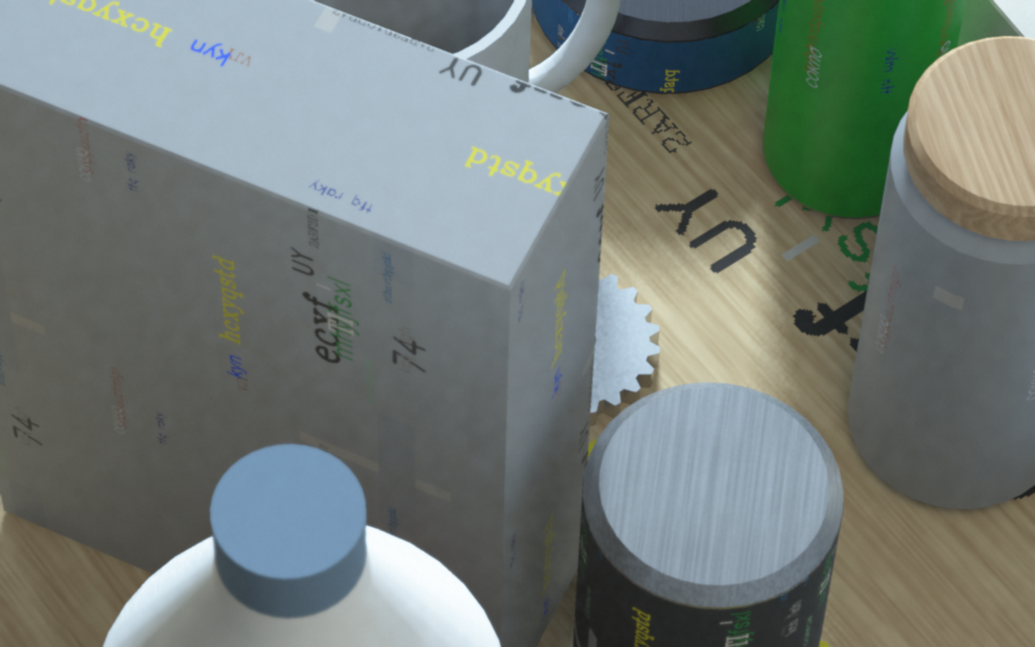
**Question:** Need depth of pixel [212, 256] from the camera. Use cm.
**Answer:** ~92.6cm

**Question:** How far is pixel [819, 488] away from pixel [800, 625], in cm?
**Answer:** ~3.8cm

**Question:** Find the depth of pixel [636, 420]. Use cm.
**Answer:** ~97.0cm

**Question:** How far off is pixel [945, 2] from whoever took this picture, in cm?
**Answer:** ~107.0cm

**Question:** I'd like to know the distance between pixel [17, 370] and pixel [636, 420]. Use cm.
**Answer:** ~17.2cm

